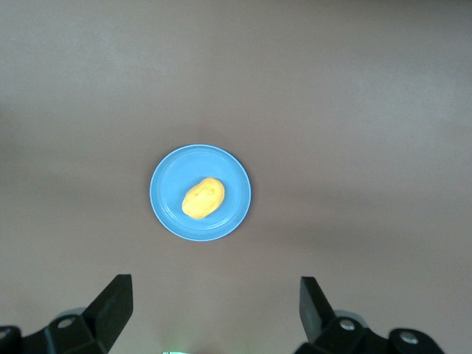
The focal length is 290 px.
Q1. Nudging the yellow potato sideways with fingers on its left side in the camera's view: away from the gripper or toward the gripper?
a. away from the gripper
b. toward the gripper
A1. b. toward the gripper

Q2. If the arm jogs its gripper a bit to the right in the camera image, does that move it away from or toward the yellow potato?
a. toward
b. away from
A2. b. away from

